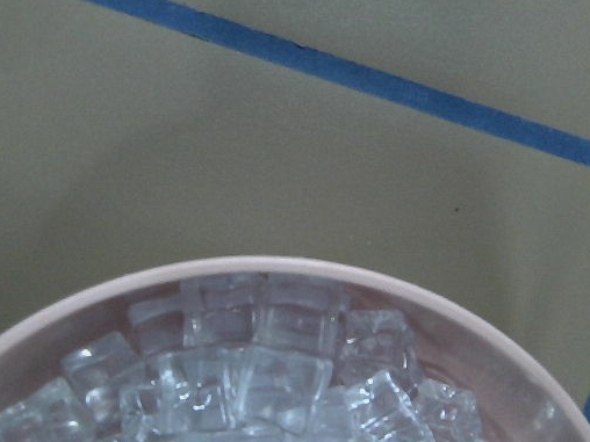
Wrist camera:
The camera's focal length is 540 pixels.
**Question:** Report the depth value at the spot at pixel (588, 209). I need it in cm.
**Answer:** 22.7cm.

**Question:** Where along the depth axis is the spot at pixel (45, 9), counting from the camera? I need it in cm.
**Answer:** I'd say 20.1cm.

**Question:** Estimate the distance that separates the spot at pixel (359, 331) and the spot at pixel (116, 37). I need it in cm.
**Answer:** About 14.2cm, straight-line.

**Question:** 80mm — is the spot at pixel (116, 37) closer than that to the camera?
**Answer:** No

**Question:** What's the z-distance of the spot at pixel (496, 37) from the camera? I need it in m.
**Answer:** It's roughly 0.215m from the lens.

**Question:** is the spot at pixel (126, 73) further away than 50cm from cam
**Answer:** No

